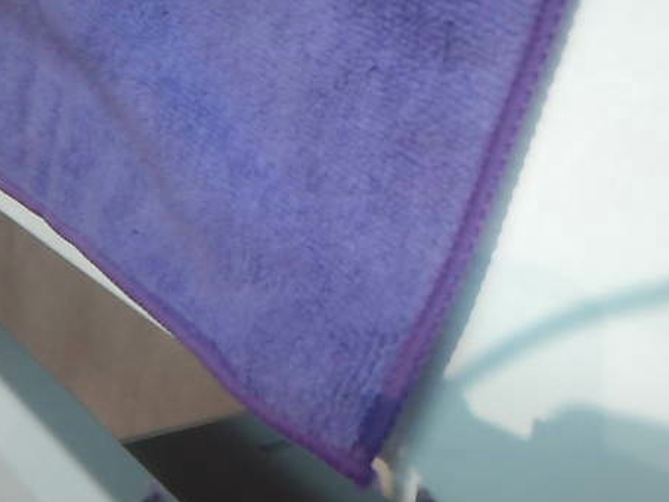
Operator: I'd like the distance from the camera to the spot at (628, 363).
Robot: 11.0 cm
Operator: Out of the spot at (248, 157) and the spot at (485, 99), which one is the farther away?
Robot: The spot at (248, 157)
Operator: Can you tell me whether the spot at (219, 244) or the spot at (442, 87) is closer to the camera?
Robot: The spot at (442, 87)
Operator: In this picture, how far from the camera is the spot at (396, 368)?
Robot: 13.8 cm
